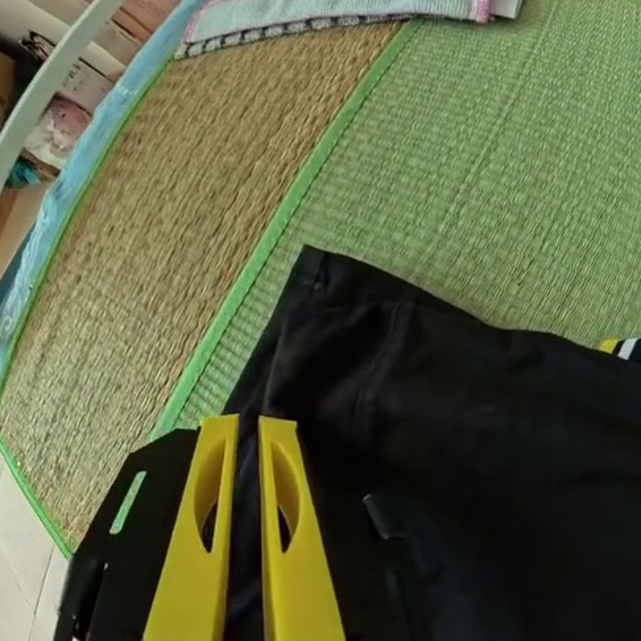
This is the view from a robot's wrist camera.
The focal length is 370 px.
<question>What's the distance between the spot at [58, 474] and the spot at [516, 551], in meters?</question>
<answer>0.388 meters.</answer>
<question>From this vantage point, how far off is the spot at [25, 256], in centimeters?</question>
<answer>40.6 centimeters.</answer>
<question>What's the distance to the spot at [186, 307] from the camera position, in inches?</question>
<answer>10.9 inches.</answer>
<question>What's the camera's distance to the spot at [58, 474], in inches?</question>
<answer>11.2 inches.</answer>
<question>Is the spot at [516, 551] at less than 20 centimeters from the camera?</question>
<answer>Yes.</answer>
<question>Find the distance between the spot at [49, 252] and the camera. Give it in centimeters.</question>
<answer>37.6 centimeters.</answer>
